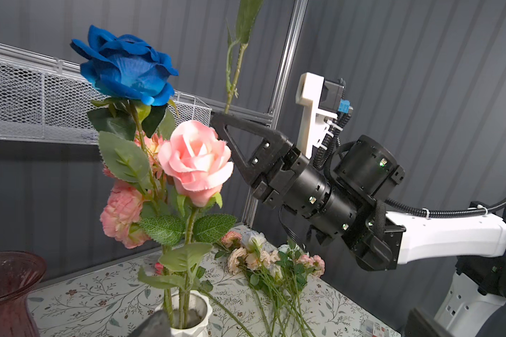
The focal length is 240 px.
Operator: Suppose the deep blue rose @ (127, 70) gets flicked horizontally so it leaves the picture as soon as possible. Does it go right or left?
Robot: left
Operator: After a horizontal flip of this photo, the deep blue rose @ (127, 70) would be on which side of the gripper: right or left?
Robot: right
